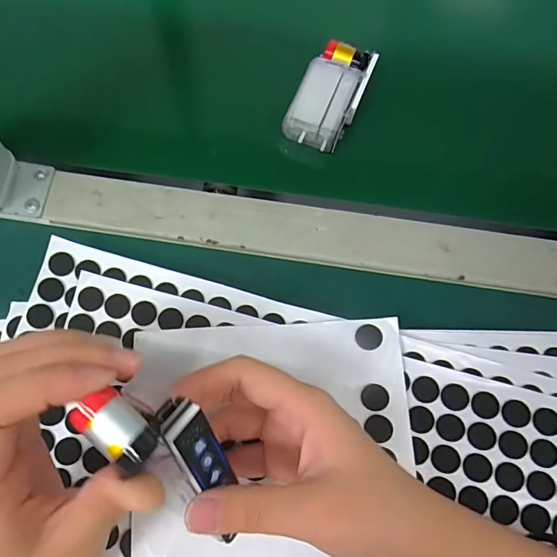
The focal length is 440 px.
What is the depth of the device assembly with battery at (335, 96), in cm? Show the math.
Edge pixels: (352, 46), (305, 145)
Real size ~ 7.7 cm
Size in pixels = sqrt((352 - 305)**2 + (145 - 46)**2) = 110 px
Depth = focal length * real size / size in pixels = 440 * 7.7 / 110 = 30.8 cm
